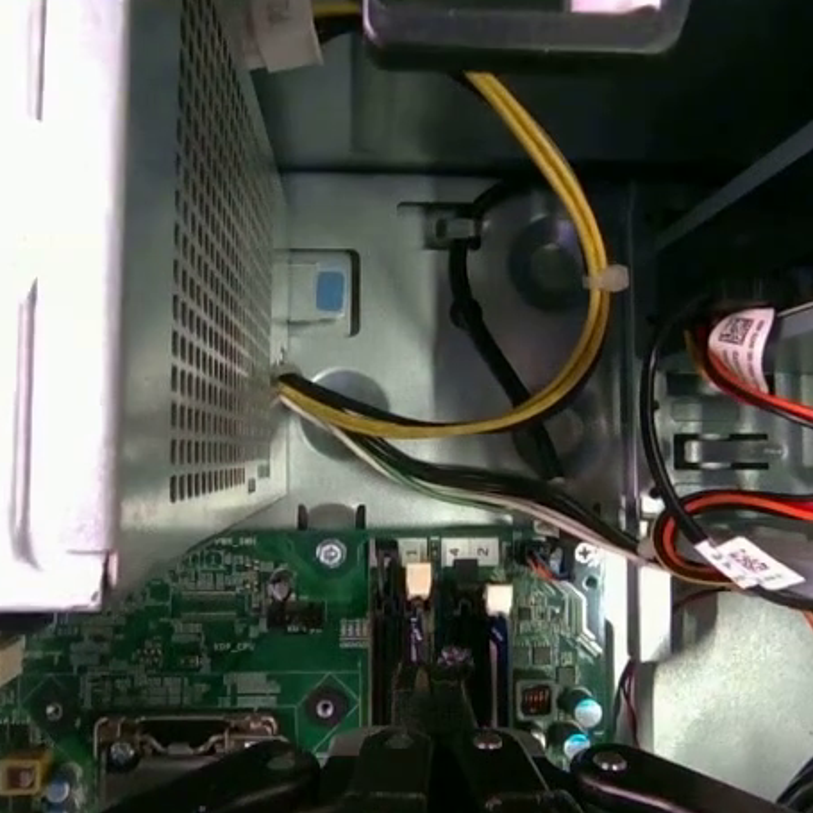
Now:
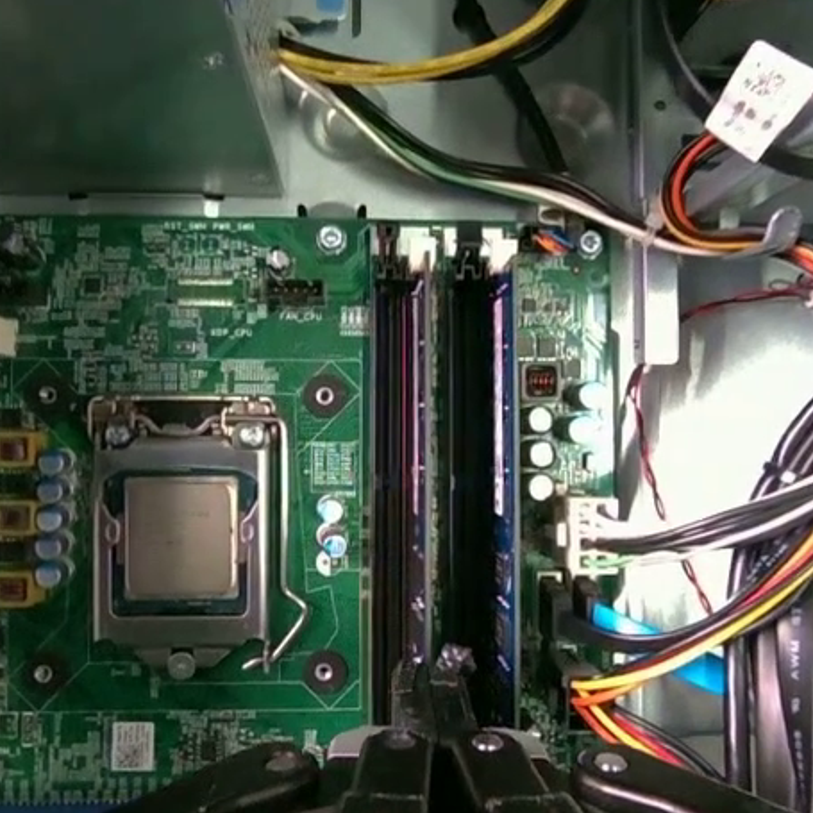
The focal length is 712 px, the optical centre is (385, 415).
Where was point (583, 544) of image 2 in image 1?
out of view
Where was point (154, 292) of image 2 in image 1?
[158, 607]
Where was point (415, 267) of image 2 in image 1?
[413, 590]
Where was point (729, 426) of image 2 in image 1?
[722, 708]
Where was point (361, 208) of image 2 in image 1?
[360, 508]
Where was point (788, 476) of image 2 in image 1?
out of view
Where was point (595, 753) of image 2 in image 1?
on the gripper
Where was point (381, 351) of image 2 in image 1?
[378, 661]
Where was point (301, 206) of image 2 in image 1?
[301, 508]
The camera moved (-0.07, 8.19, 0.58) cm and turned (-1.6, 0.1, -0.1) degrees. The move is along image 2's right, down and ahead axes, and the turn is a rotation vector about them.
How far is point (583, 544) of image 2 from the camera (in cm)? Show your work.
Same point in image 1: out of view, so can't triangulate
Estimated depth ≈ 17.3 cm
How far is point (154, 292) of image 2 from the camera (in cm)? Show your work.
Same point in image 1: (158, 607)
Lens distortion: small
Without the rotation = (158, 607) rotated by (1.6, -0.1, 0.1) degrees = (158, 586)
Disparity in y = 586 - 292 = 294 px
Pixels from centre = 586 - 415 = 171 px
Depth = (focal length × move down - pixels from centre × move ahead) / disparity = (712 × 8.19 - 171 × 0.58) / 294 = (5831.28 - 99.18) / 294 = 5732.1 / 294 = 19.5 cm
